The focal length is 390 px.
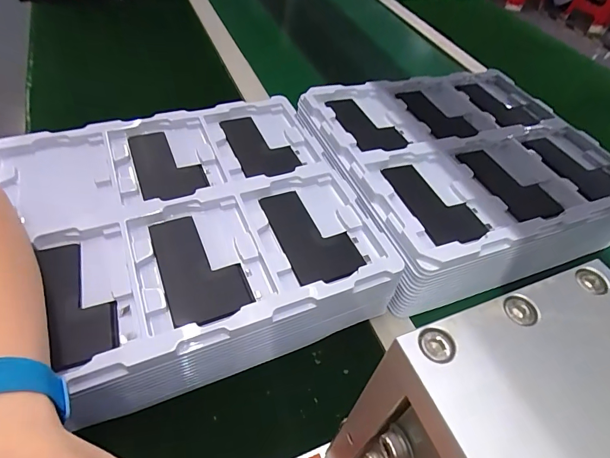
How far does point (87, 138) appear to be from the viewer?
411 millimetres

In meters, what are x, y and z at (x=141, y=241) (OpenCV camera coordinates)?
(-0.138, 0.010, 0.334)

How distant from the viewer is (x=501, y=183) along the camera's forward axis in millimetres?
413

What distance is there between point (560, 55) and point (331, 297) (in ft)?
2.899

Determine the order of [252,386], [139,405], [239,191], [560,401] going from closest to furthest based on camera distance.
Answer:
[560,401] → [139,405] → [252,386] → [239,191]

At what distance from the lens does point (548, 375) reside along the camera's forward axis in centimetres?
10.2

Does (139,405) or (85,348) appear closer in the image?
(85,348)

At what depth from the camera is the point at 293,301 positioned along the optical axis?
0.300 meters

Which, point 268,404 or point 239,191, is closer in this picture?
point 268,404

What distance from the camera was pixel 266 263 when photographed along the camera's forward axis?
0.327 meters

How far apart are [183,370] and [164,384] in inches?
0.80

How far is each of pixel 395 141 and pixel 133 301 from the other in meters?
0.329

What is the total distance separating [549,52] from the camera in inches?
34.19

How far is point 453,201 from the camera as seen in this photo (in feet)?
1.268

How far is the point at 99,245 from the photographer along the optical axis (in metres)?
0.332

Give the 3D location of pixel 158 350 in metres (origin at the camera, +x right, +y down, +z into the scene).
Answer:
(-0.099, 0.082, 0.265)

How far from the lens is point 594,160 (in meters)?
0.463

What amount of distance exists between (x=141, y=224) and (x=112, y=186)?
0.200 feet

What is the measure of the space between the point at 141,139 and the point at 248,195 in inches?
5.91

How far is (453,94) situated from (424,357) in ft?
1.685

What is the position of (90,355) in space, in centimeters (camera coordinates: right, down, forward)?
(-14.3, 8.4, 26.4)

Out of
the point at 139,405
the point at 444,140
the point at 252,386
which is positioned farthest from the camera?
the point at 444,140

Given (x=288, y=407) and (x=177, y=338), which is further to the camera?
(x=288, y=407)
